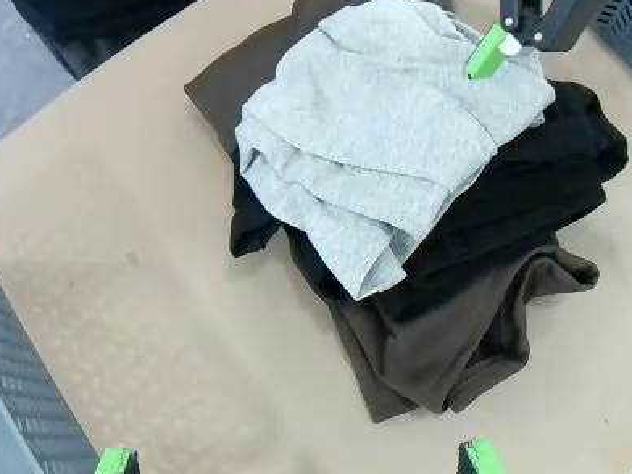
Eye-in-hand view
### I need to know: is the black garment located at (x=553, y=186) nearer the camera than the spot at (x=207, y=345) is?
yes

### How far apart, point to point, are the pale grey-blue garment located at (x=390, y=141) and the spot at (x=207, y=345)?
The real-world distance between the pale grey-blue garment located at (x=390, y=141) and the spot at (x=207, y=345) is approximately 0.22 m.

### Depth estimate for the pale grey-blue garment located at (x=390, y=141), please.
The z-distance from the camera to the pale grey-blue garment located at (x=390, y=141) is 0.36 m.

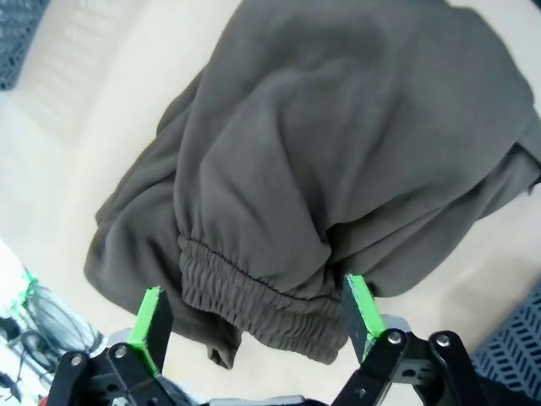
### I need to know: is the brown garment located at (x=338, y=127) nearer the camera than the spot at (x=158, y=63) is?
yes

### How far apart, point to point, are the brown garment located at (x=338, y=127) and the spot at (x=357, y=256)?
The real-world distance between the brown garment located at (x=338, y=127) and the spot at (x=357, y=256) is approximately 0.08 m.

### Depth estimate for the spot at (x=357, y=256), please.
The z-distance from the camera to the spot at (x=357, y=256) is 0.19 m.

